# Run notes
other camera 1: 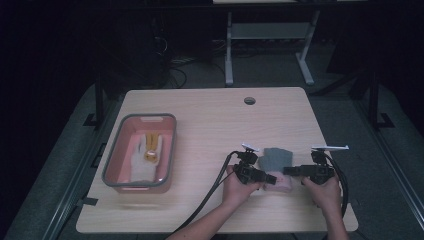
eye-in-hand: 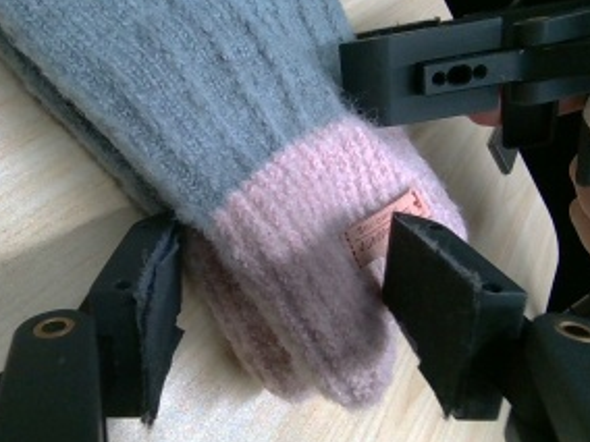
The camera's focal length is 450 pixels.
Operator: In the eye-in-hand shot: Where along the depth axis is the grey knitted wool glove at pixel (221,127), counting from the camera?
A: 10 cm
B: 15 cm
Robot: A
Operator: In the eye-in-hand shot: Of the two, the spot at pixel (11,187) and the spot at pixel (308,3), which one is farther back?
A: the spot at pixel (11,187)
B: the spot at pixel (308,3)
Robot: B
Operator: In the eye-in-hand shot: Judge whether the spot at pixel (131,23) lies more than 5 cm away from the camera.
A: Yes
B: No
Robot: A
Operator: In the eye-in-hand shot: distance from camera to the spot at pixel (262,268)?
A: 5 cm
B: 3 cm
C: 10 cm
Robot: C
